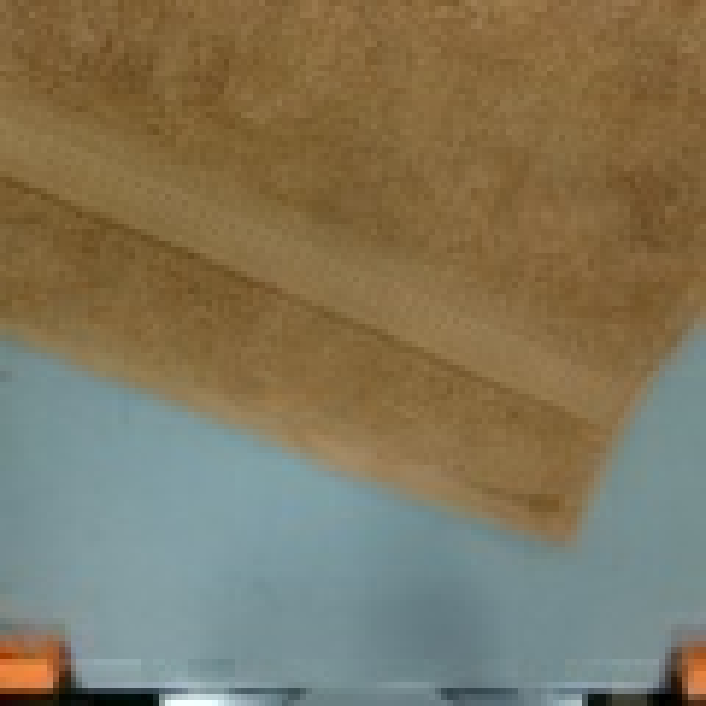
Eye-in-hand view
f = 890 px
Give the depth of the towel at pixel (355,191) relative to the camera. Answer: 301 millimetres
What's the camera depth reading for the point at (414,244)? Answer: 309 millimetres
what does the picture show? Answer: it's a close view of one corner of a brown towel on a blue-grey surface, with bits of orange at the bottom corners of the frame.
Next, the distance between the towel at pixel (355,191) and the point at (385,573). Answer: 165 millimetres
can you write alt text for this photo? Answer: a brown towel with a flat woven band near its edge lies on a pale blue-grey surface.
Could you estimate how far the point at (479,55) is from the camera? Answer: 284 millimetres
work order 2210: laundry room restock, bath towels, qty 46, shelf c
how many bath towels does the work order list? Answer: 46 bath towels
